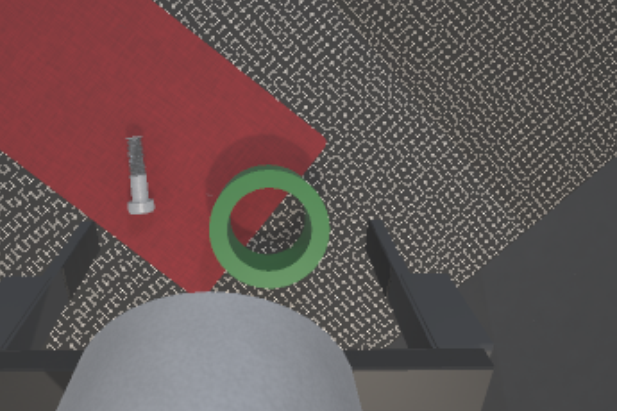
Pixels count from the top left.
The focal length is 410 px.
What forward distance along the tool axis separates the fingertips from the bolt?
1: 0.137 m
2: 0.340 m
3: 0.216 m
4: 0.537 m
3
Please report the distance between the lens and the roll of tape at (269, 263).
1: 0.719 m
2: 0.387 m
2
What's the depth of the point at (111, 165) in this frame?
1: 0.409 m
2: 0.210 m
1
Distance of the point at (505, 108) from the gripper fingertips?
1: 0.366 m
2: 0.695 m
1
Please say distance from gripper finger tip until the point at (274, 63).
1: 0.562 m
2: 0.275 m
2
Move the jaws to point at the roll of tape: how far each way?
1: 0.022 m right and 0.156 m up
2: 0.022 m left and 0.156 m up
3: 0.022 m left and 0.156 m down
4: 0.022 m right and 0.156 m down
4
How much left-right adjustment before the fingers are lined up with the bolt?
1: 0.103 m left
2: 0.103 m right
1
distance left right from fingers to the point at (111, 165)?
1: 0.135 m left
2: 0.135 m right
1
